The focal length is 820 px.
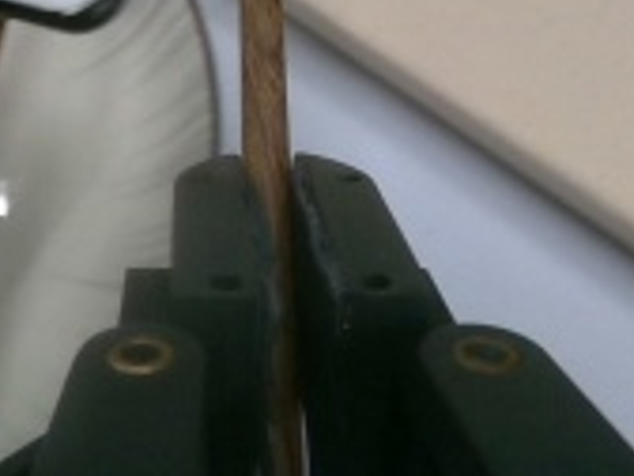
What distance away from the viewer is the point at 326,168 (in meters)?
0.107

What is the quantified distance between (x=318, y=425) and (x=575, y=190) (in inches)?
4.79

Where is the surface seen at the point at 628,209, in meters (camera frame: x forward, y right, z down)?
(0.197, 0.069, -0.007)

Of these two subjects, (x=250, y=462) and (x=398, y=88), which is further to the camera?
(x=398, y=88)

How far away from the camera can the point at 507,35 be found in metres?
0.209

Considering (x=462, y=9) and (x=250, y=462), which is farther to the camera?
(x=462, y=9)

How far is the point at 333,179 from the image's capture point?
103mm

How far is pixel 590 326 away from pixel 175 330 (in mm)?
130

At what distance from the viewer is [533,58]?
0.208 meters

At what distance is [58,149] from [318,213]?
8.4 centimetres

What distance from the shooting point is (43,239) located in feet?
0.499

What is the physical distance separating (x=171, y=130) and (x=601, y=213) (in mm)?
97

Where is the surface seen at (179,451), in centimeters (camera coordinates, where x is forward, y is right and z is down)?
(6.1, -1.0, 1.6)

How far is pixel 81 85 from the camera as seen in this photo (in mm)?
163

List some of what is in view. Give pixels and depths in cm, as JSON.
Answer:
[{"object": "plate", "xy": [107, 175], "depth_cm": 15.7}]

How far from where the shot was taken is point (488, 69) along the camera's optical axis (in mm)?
203

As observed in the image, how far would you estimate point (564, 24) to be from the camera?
0.705 feet

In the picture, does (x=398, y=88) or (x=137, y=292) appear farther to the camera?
(x=398, y=88)
